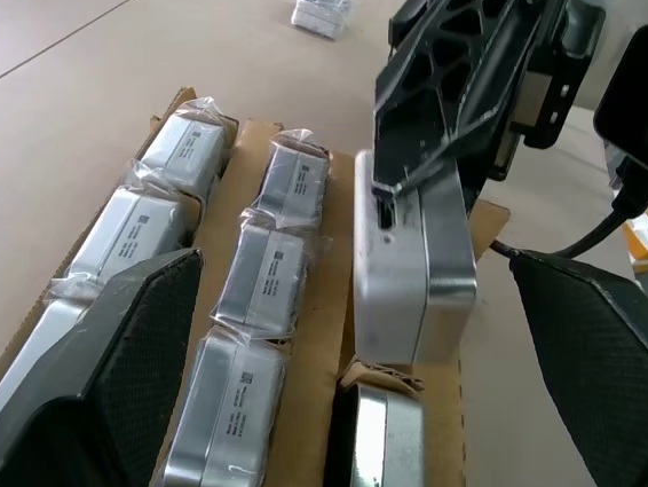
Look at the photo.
- range to the point at (630, 205) (m): 0.148
- range to the point at (372, 202) (m): 0.095
- range to the point at (279, 112) (m): 0.274
- range to the point at (577, 277) (m): 0.077
